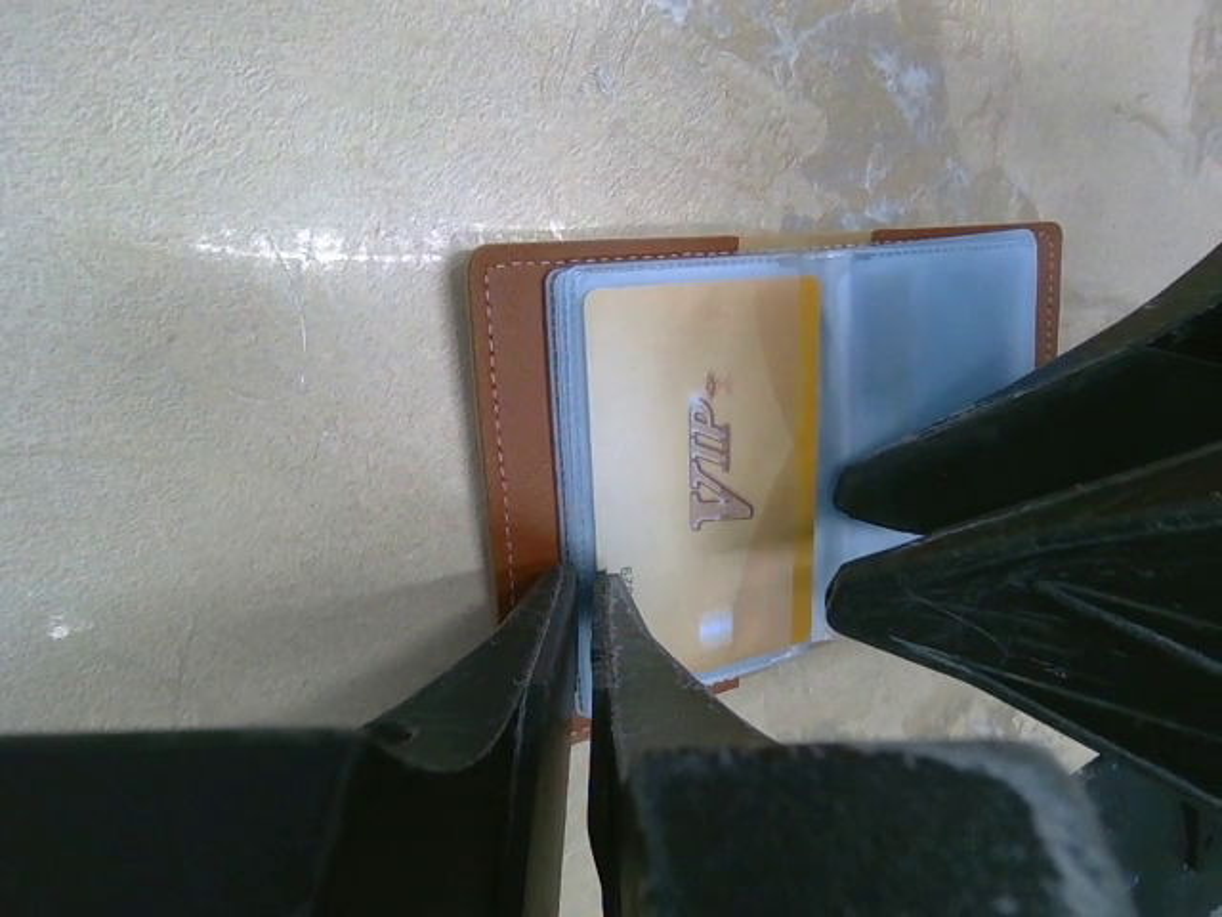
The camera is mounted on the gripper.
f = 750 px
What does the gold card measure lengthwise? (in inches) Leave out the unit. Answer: 3.3
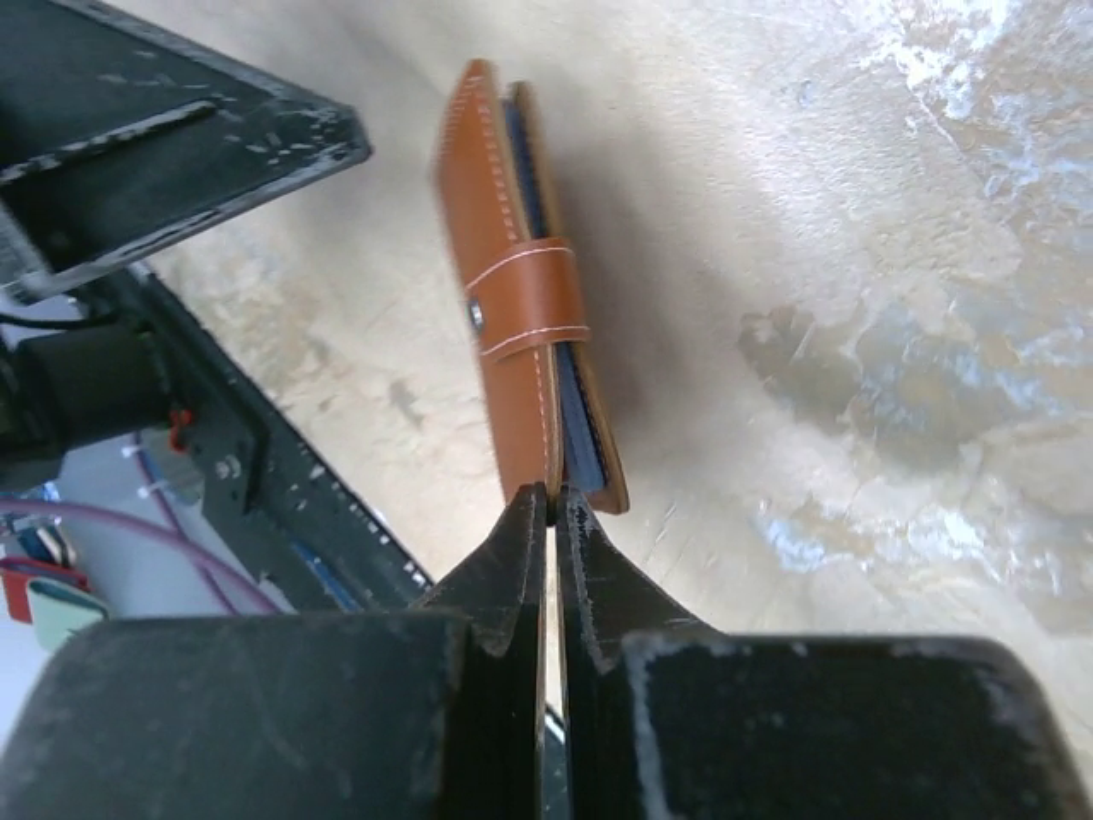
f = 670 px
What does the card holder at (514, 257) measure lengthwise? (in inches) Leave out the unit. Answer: 3.7
